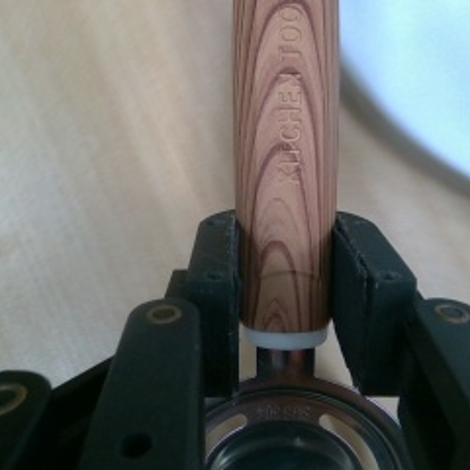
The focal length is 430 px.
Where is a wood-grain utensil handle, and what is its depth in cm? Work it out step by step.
Pixel: (282, 147)
Endpoints: (235, 169), (335, 169)
Size in pixels = 335 - 235 = 100 px
Actual size ~ 2.2 cm
Distance = focal length * actual size / size in pixels = 430 * 2.2 / 100 = 9.5 cm
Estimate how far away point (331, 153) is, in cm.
9.2
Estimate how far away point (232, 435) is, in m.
0.079
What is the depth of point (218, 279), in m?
0.075
